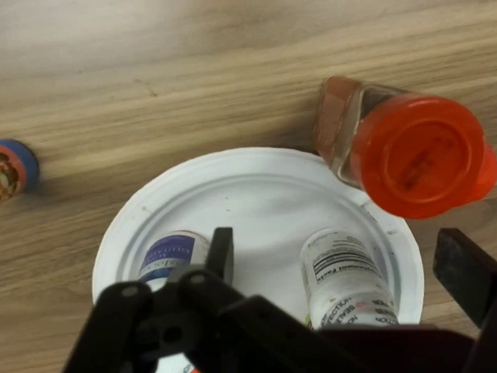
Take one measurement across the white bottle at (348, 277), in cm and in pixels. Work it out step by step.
Actual span ≈ 4.5 cm
Endpoints: (304, 284), (381, 273)
Span in the image = √((381 - 304)² + (284 - 273)²) = 78 px
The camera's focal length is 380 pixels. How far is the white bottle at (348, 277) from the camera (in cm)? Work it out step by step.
Distance = focal length · actual span / span in the image = 380 · 4.5 / 78 = 21.9 cm
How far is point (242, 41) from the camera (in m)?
0.216
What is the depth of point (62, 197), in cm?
24.4
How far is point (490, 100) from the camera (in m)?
0.231
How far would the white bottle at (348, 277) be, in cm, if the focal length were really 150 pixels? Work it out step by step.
Distance = focal length · actual span / span in the image = 150 · 4.5 / 78 = 8.7 cm
